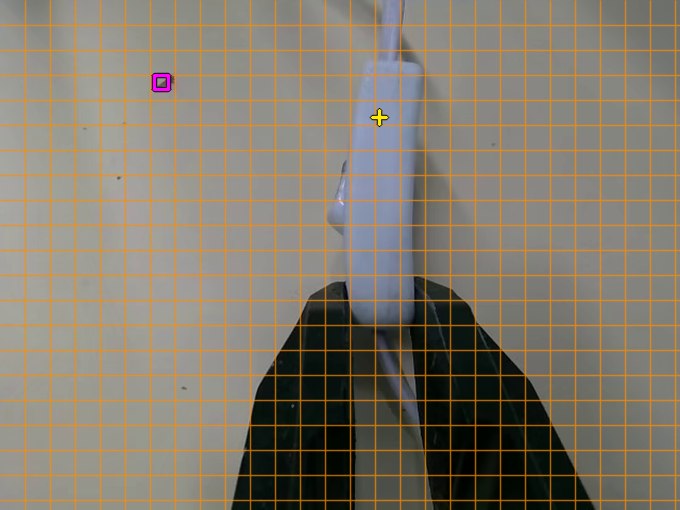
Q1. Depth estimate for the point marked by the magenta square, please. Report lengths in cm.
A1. roughly 15 centimetres

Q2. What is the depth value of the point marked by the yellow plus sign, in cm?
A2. roughly 9 centimetres

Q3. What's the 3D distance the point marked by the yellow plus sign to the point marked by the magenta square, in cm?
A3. roughly 10 centimetres

